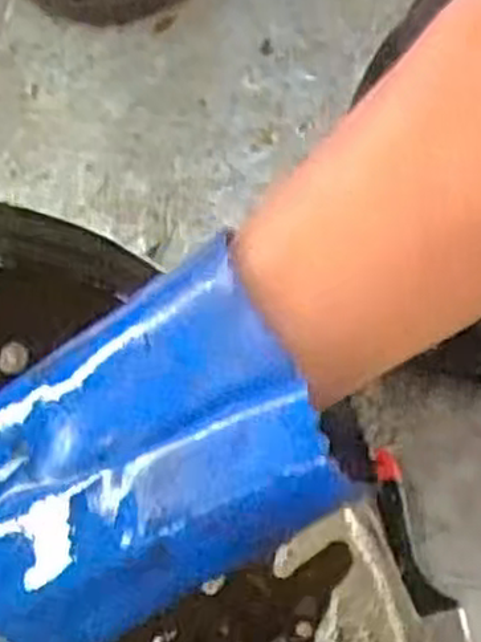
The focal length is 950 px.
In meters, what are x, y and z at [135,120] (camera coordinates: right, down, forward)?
(-0.111, -0.217, 1.034)

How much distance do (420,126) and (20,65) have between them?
34.20 inches

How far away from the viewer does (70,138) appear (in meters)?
1.027

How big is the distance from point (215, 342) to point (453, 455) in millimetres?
583

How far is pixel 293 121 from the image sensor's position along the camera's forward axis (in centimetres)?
101.2

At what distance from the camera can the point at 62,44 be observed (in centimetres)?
106.9

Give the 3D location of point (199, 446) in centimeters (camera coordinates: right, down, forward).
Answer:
(-1.0, 3.1, 23.9)

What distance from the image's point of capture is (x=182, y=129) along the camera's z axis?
40.03 inches

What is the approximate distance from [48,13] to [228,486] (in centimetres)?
94.5

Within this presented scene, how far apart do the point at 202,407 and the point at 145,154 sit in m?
0.790

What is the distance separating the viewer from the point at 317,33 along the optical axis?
1.094 m

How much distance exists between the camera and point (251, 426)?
23.6 cm

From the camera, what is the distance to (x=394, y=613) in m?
0.481

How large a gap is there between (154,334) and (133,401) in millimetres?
19

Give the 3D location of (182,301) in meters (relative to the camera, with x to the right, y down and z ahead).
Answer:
(-0.015, -0.005, 0.258)

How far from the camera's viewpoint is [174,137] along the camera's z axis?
1.015 metres

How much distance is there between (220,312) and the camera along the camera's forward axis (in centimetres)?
25.2
